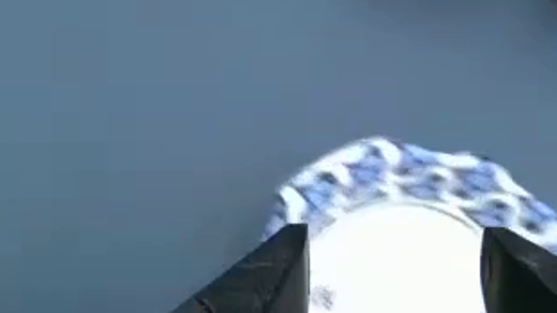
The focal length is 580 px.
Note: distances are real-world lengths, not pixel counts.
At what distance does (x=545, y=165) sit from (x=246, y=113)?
0.657 ft

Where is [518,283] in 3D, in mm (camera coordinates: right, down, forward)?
(37, 19, 84)

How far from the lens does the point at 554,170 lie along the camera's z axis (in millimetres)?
366

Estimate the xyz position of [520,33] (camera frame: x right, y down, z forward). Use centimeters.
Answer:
(17.5, -9.0, 39.8)

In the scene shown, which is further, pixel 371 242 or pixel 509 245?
pixel 371 242

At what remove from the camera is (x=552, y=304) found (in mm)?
73

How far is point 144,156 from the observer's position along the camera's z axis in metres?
0.348

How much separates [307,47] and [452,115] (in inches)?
4.20

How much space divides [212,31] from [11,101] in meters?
0.126

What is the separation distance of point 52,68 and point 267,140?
13.7 centimetres

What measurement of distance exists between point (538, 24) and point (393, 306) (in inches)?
9.27

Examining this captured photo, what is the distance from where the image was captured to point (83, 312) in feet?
1.040

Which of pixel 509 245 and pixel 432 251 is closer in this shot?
pixel 509 245

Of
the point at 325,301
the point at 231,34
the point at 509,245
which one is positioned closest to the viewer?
the point at 509,245

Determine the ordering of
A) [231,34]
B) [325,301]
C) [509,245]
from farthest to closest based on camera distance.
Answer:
[231,34] → [325,301] → [509,245]

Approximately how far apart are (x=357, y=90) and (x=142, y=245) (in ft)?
0.536

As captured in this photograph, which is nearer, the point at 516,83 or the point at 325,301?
the point at 325,301

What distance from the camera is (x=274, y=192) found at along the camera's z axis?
0.347 metres

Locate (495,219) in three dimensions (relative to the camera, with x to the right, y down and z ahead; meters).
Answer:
(0.122, 0.035, 0.311)

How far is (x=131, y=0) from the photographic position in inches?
15.06

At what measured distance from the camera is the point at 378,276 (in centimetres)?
32.7

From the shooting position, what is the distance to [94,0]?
1.248 ft

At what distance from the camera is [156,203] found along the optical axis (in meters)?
0.339
